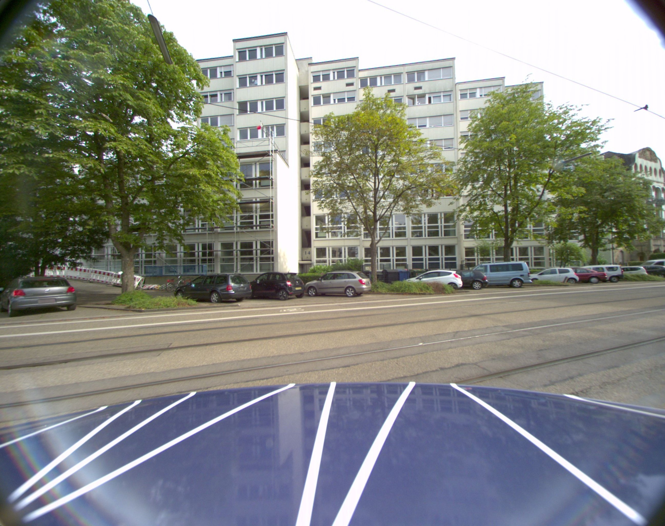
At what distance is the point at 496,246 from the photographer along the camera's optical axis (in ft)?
77.7

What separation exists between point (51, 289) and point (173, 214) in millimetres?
5741

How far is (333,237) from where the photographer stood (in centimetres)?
2624

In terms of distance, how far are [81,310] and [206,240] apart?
35.7ft

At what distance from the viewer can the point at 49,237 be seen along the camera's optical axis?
43.5 feet

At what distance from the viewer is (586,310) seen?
402 inches

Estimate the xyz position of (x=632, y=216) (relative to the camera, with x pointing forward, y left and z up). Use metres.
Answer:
(20.79, -26.55, 4.32)

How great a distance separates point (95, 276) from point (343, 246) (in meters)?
22.5

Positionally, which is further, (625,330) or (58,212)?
(58,212)

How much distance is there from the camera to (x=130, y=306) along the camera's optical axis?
10.8m

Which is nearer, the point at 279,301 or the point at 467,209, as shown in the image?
the point at 279,301

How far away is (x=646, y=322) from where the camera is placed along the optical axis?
25.4ft

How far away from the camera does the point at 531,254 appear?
30.4 meters

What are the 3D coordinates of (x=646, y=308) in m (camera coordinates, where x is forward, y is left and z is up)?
(10.51, -14.05, -1.90)

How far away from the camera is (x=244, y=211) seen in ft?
79.3

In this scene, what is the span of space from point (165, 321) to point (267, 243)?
47.9 feet

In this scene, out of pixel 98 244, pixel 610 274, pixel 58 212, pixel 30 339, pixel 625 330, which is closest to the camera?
pixel 30 339

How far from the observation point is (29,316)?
970 cm

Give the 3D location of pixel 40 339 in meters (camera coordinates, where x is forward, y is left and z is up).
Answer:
(6.29, 7.90, -1.98)

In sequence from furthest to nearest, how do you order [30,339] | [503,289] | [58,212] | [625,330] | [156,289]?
[156,289] → [503,289] → [58,212] → [625,330] → [30,339]

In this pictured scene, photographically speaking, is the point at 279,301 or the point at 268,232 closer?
the point at 279,301

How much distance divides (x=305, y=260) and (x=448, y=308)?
18.7 meters

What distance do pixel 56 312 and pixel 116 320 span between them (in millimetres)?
4957
